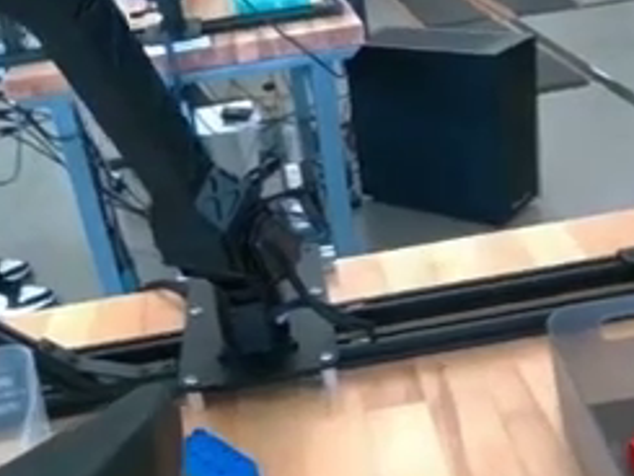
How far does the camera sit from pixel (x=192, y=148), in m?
The camera is 0.577 m from pixel (x=192, y=148).
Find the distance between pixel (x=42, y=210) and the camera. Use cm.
304.3 cm or so.
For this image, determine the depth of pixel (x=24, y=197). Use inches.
It's 124.7 in away.
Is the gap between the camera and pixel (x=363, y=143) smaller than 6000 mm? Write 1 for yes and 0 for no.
1
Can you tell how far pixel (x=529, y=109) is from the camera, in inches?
103.3 in from the camera.
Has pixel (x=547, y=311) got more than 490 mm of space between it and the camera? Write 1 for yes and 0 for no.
1
